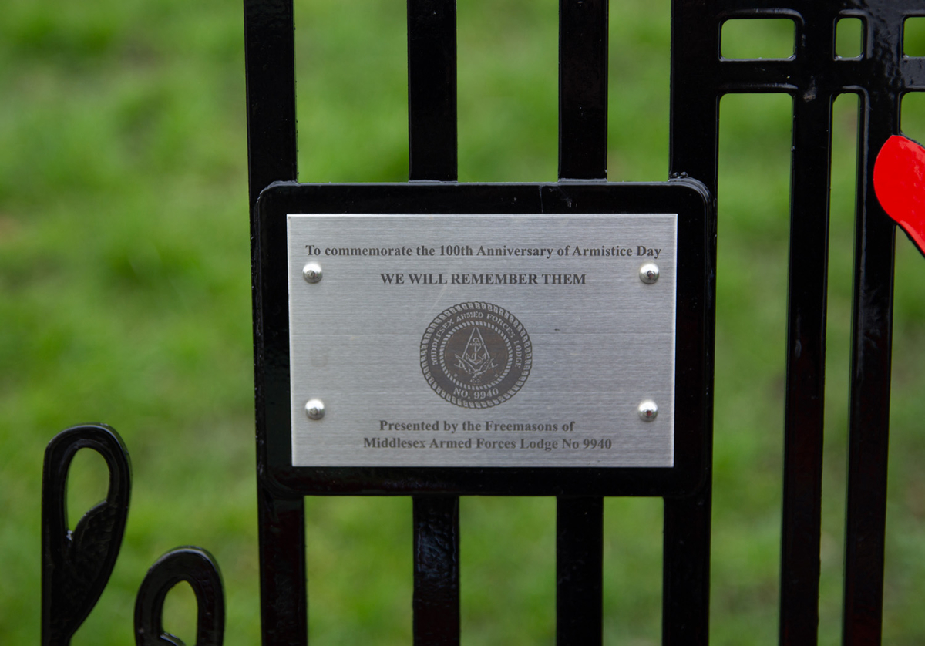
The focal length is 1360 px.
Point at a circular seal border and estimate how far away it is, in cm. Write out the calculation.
Position in the image: (443, 340)
Edges: (421, 354), (532, 353)
Size in pixels = √((532 − 421)² + (354 − 353)²) = 111 px
Physical size ≈ 4.3 cm
Depth = focal length × physical size / size in pixels = 1360 × 4.3 / 111 = 52.7 cm
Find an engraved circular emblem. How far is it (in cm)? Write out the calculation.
Position in the image: (475, 354)
Edges: (421, 349), (532, 361)
Size in pixels = √((532 − 421)² + (361 − 349)²) = 112 px
Physical size ≈ 4.4 cm
Depth = focal length × physical size / size in pixels = 1360 × 4.4 / 112 = 53.4 cm
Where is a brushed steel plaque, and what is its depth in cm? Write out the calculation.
Position in the image: (481, 339)
Edges: (290, 339), (672, 339)
Size in pixels = 672 − 290 = 382 px
Physical size ≈ 15.0 cm
Depth = focal length × physical size / size in pixels = 1360 × 15.0 / 382 = 53.4 cm
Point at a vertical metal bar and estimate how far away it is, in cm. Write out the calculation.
Position in the image: (806, 339)
Edges: (802, 644), (815, 5)
Size in pixels = √((815 − 802)² + (644 − 5)²) = 639 px
Physical size ≈ 25.7 cm
Depth = focal length × physical size / size in pixels = 1360 × 25.7 / 639 = 54.7 cm
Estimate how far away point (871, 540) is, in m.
0.562
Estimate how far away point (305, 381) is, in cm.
54.1
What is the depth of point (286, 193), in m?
0.532
